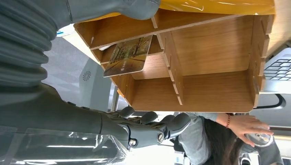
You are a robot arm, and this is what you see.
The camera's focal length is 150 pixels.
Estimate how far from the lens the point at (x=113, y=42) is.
17.6 centimeters.
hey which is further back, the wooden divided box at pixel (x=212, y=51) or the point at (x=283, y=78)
The point at (x=283, y=78).
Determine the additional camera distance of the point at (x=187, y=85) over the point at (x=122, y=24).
5.9 centimeters.
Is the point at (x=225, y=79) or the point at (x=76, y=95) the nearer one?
The point at (x=225, y=79).
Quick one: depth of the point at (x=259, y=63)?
15.1 centimeters.
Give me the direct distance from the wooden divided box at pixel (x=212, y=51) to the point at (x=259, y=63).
6.1 centimeters.
